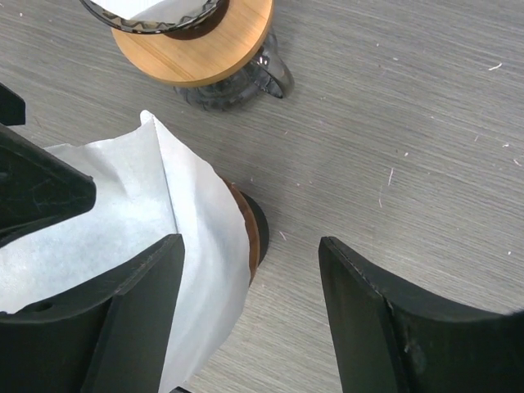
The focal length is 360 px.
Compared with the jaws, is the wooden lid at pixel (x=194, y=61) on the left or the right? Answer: left
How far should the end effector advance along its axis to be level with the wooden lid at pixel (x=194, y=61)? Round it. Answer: 15 cm
